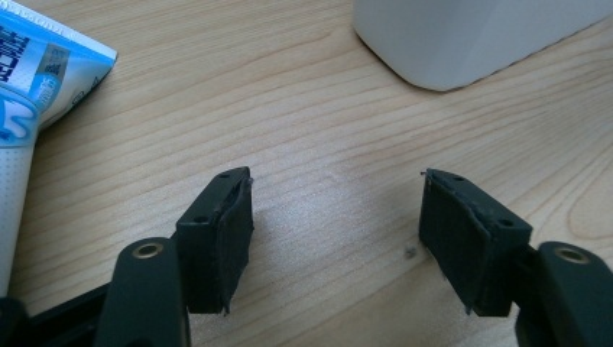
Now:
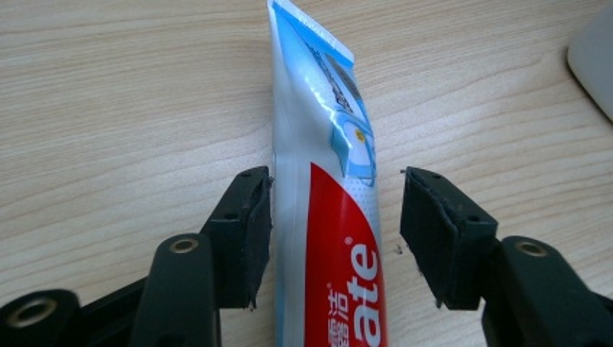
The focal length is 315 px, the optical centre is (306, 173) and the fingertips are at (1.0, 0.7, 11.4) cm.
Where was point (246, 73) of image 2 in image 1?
out of view
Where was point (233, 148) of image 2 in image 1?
out of view
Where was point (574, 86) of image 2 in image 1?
[366, 52]
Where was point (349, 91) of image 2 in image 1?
[34, 67]
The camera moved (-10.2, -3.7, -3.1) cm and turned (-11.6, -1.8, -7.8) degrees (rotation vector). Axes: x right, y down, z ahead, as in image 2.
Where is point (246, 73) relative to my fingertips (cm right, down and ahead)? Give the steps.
In image 1: out of view, so can't triangulate
Depth by eye ≈ 16.5 cm
Right of the camera = (x - centre x) * depth / focal length = (246 - 306) * 16.5 / 315 = -3.1 cm
Down from the camera = (y - centre y) * depth / focal length = (73 - 173) * 16.5 / 315 = -5.2 cm
Offset = (right, down, depth) - fingertips = (-3.1, -5.2, 16.5) - (1.0, 0.7, 11.4) = (-4.1, -5.9, 5.1) cm
Would closing now pinch that exact spot? no
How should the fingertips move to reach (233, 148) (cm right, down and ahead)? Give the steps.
In image 1: out of view, so can't triangulate
Depth by eye ≈ 15.1 cm
Right of the camera = (x - centre x) * depth / focal length = (233 - 306) * 15.1 / 315 = -3.5 cm
Down from the camera = (y - centre y) * depth / focal length = (148 - 173) * 15.1 / 315 = -1.2 cm
Offset = (right, down, depth) - fingertips = (-3.5, -1.2, 15.1) - (1.0, 0.7, 11.4) = (-4.5, -1.9, 3.7) cm
Would closing now pinch that exact spot? no
